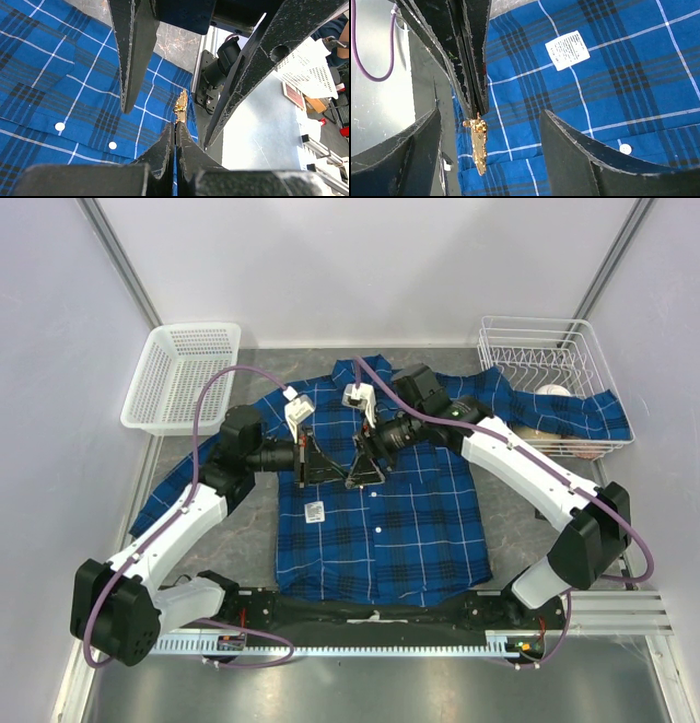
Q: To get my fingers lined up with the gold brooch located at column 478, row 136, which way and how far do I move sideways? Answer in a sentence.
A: The arm's lateral step to align the jaws with the gold brooch located at column 478, row 136 is 0.006 m to the left.
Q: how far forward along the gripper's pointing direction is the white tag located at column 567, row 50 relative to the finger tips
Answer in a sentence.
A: In the pointing direction, the distance still to close between the jaws and the white tag located at column 567, row 50 is 0.179 m.
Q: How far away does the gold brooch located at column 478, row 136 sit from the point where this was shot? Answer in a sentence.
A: The camera is separated from the gold brooch located at column 478, row 136 by 0.132 m.
